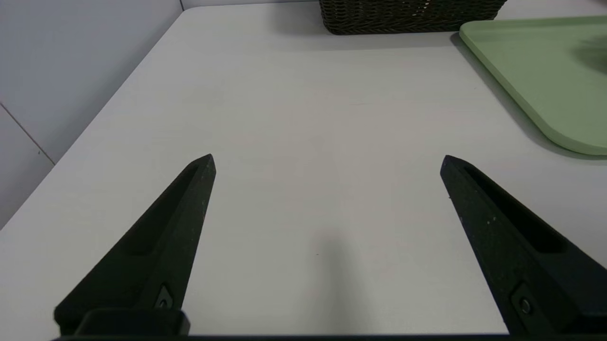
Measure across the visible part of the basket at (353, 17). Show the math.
Physical size ≈ 24.0 cm
Opposite edges: (323, 17), (494, 17)
Size in pixels = 494 - 323 = 171 px
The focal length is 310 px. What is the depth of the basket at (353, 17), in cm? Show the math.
Distance from the camera = focal length * physical size / size in pixels = 310 * 24.0 / 171 = 43.5 cm
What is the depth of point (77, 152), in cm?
28.1
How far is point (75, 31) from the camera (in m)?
0.324
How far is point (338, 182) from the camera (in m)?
0.239
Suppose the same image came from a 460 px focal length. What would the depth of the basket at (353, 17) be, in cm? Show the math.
Distance from the camera = focal length * physical size / size in pixels = 460 * 24.0 / 171 = 64.6 cm
